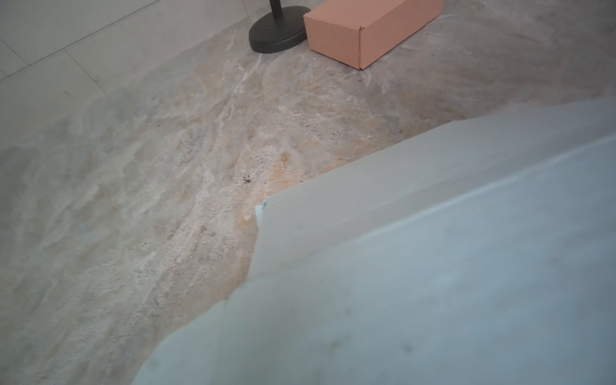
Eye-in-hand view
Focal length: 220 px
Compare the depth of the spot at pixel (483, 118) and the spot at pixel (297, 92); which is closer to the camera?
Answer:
spot at pixel (483, 118)
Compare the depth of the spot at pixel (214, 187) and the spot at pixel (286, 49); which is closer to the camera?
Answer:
spot at pixel (214, 187)
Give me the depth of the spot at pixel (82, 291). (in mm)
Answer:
201
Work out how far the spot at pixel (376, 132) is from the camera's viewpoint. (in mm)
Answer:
216
